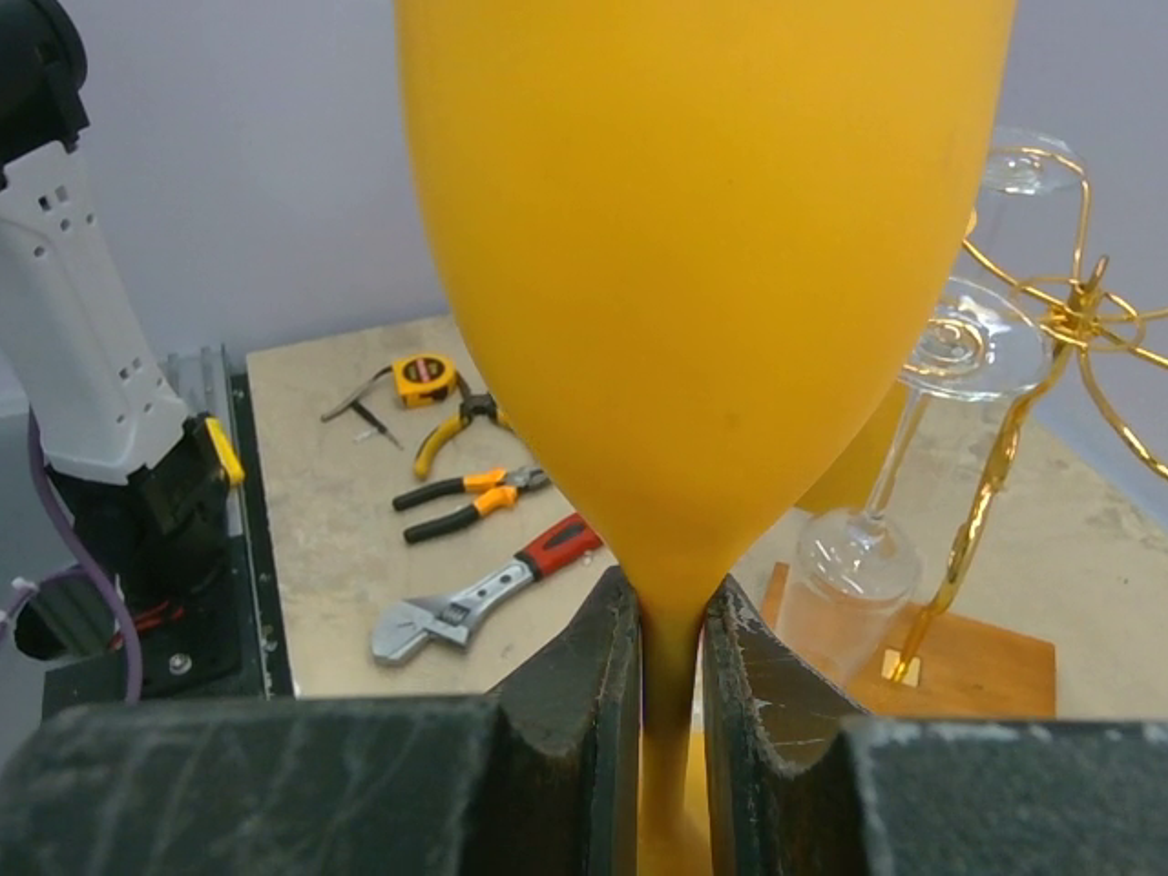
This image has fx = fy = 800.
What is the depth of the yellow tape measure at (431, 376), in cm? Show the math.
Physical span ≈ 5.9 cm
Edge pixels: (395, 386), (457, 370)
Apparent span = √((457 - 395)² + (386 - 370)²) = 64 px
Distance from the camera = focal length · physical span / apparent span = 800 · 5.9 / 64 = 73.8 cm
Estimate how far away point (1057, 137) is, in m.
0.72
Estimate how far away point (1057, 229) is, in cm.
74.4
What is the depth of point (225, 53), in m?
0.64
